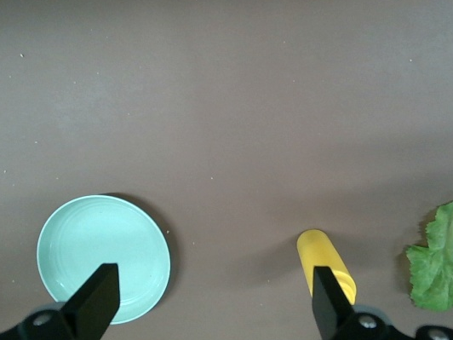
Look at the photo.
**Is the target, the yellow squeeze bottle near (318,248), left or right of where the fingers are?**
Right, no doubt.

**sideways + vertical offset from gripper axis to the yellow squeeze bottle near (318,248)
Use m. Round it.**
It's 0.11 metres to the right and 0.09 metres down.

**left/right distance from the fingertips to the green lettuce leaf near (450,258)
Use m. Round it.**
Roughly 0.31 metres to the right.

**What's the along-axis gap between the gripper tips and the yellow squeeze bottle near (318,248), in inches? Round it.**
9 inches in the pointing direction.

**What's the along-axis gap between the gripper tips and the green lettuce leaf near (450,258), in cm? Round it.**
Close to 28 centimetres.

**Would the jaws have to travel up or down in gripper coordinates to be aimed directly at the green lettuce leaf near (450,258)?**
For pointing at the green lettuce leaf near (450,258), the required vertical shift in the end effector's frame is down.

